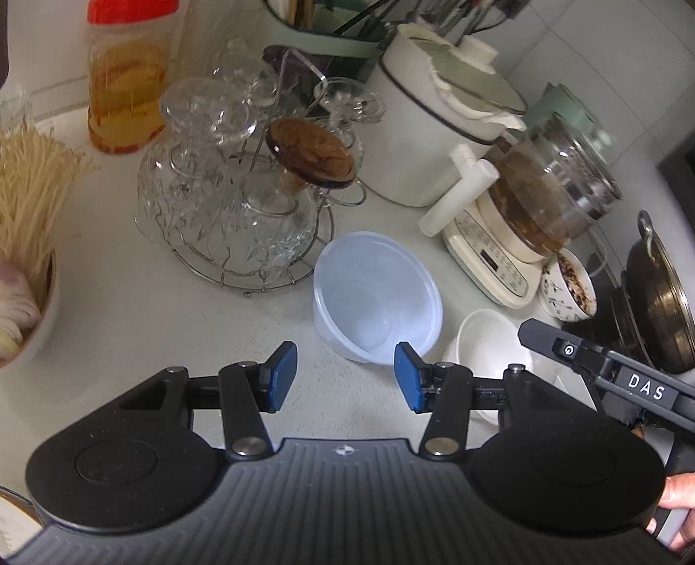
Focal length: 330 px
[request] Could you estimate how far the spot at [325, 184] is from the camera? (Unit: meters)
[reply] 0.167
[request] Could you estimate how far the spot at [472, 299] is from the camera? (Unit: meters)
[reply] 0.379
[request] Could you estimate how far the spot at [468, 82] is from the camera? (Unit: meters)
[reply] 0.261
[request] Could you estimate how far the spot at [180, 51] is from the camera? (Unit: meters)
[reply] 0.228
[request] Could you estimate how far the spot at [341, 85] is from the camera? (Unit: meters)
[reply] 0.232
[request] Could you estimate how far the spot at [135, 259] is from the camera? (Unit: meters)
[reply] 0.228
